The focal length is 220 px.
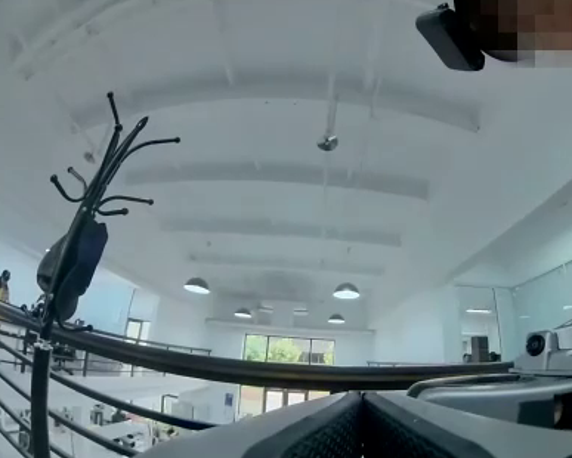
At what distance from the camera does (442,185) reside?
3.22 meters

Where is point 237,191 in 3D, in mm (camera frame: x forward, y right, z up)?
(4476, -916, 712)

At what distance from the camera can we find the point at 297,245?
5388 millimetres

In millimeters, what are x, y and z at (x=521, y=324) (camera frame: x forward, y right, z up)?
(2493, 4481, -1635)

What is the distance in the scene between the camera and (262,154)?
371.9 cm

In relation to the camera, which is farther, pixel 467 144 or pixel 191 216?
pixel 191 216

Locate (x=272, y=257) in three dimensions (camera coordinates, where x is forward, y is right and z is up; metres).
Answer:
(5.850, -0.350, -0.720)

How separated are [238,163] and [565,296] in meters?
6.04

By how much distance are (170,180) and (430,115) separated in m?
4.37

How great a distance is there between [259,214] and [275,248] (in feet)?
3.44

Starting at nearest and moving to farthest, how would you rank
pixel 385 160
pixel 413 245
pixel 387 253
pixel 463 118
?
pixel 463 118 → pixel 385 160 → pixel 413 245 → pixel 387 253

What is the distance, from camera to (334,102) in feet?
8.56

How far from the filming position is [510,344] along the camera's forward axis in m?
2.45

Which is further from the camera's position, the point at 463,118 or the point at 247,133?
the point at 247,133

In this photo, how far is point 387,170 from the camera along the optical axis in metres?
3.37

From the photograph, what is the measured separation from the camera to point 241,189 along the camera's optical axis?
443.1 centimetres

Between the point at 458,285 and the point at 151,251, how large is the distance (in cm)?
710.2

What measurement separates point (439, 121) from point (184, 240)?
18.997ft

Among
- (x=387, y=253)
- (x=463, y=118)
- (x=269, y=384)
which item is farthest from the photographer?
(x=387, y=253)

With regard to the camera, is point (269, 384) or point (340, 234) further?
point (340, 234)

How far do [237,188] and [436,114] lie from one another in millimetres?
3432

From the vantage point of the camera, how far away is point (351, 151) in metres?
3.29

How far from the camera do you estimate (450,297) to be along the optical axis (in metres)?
3.22
